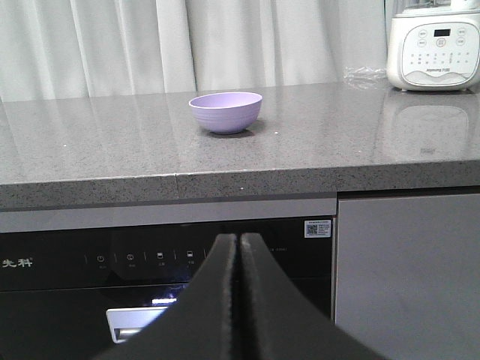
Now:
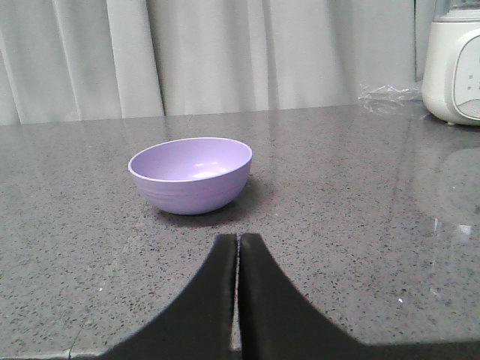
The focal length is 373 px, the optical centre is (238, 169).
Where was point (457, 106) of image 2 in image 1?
[405, 76]
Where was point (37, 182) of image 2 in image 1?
[123, 124]
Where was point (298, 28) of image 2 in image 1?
[297, 24]
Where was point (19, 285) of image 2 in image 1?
[139, 158]
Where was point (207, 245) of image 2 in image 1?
[236, 144]
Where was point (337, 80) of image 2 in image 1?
[327, 63]
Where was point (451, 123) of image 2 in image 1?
[404, 90]
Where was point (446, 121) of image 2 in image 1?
[401, 89]
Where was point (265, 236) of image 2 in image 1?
[268, 140]
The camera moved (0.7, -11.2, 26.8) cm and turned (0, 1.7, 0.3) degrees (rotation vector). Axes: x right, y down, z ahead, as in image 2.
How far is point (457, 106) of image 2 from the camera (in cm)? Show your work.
In image 1: (405, 76)
Lens distortion: small
Corrected for the turn = (405, 76) rotated by (0, -1.7, -0.3) degrees = (391, 76)
Disparity in x = 391 − 457 = -66 px
Pixels from centre = 391 − 238 = 153 px
Depth = (focal length × move right − pixels from centre × move ahead) ÷ disparity = (373 × 0.7 − 153 × 26.8) ÷ (-66) = (261.1 − 4100.4) ÷ (-66) = -3839.3 ÷ (-66) = 58.2 cm
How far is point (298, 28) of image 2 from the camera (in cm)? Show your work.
In image 1: (297, 24)
Lens distortion: small
Corrected for the turn = (297, 24) rotated by (0, -1.7, -0.3) degrees = (285, 24)
Disparity in x = 285 − 298 = -13 px
Pixels from centre = 285 − 238 = 47 px
Depth = (focal length × move right − pixels from centre × move ahead) ÷ disparity = (373 × 0.7 − 47 × 26.8) ÷ (-13) = (261.1 − 1259.6) ÷ (-13) = -998.5 ÷ (-13) = 76.8 cm
